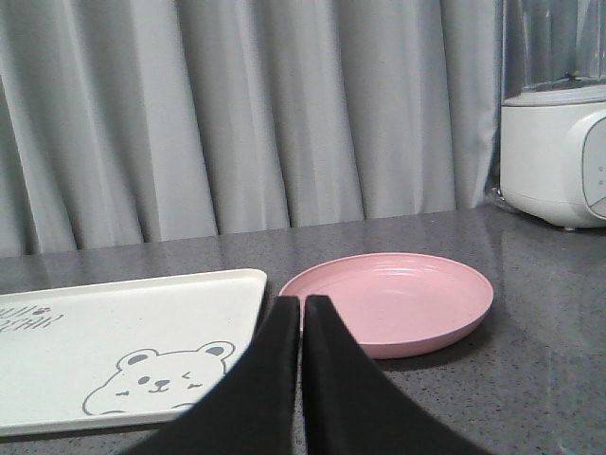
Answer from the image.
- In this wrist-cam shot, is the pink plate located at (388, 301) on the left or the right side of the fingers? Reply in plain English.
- Relative to the end effector, the pink plate located at (388, 301) falls on the right.
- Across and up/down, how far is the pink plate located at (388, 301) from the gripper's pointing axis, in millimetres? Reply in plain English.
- The alignment correction needed for the pink plate located at (388, 301) in gripper coordinates is 90 millimetres right and 182 millimetres down.
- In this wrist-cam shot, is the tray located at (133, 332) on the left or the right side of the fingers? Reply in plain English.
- Relative to the end effector, the tray located at (133, 332) falls on the left.
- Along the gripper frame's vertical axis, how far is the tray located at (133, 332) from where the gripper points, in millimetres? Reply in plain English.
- For the arm to point straight at the tray located at (133, 332), its up/down shift in the gripper's own frame is 215 millimetres down.
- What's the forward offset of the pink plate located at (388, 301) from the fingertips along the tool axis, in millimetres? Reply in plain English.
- In the pointing direction, the distance still to close between the jaws and the pink plate located at (388, 301) is 307 millimetres.
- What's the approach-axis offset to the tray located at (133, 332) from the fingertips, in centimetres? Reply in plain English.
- For the fingertips to be even with the tray located at (133, 332), the arm must advance 30.6 centimetres.
